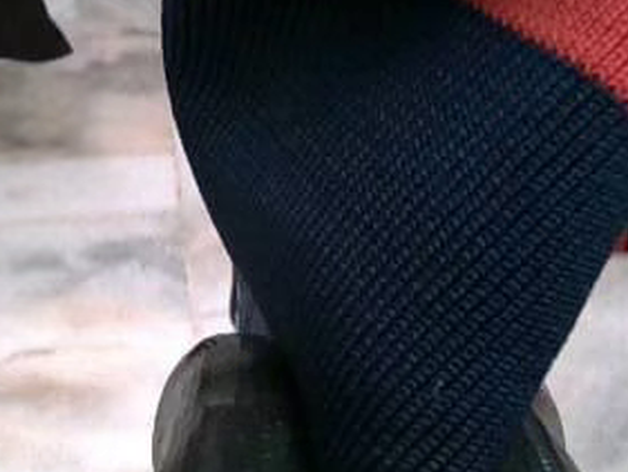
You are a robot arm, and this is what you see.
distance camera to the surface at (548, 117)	0.06m
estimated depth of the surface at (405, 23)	0.07m
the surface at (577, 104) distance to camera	0.06m
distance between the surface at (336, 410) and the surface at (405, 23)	0.03m
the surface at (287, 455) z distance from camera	0.06m
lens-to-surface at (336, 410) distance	0.06m
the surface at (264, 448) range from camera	0.06m
